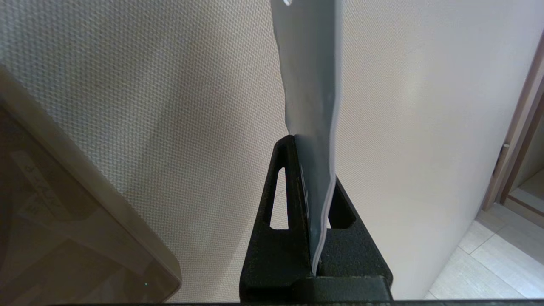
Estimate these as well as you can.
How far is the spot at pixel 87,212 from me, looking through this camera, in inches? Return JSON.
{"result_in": 4.3}
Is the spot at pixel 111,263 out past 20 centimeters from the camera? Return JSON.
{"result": false}
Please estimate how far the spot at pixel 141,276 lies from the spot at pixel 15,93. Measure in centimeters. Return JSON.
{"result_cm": 9.1}
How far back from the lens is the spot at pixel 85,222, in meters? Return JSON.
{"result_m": 0.110}
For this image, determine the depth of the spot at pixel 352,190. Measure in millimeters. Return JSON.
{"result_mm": 283}
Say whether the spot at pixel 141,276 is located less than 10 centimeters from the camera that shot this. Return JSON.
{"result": false}
